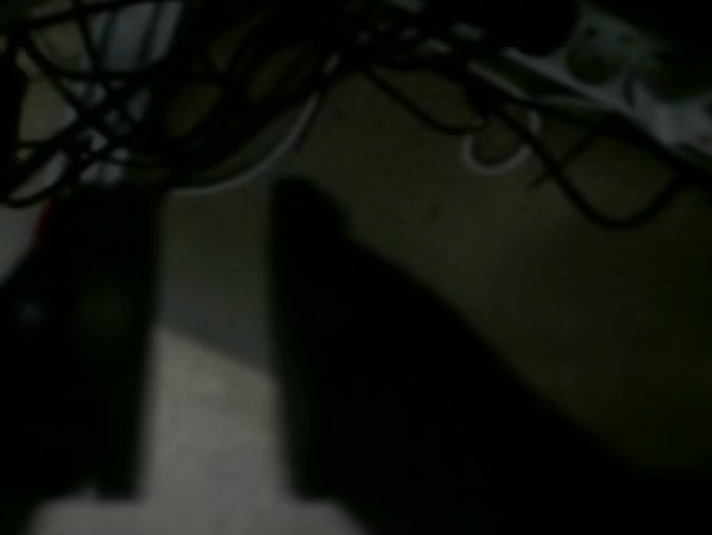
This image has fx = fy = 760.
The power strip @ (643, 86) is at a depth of 21.6 in.
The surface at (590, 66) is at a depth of 22.1 in.
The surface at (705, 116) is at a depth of 21.5 in.
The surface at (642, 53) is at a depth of 22.0 in.
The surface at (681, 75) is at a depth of 21.6 in.
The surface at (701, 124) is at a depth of 21.6 in.
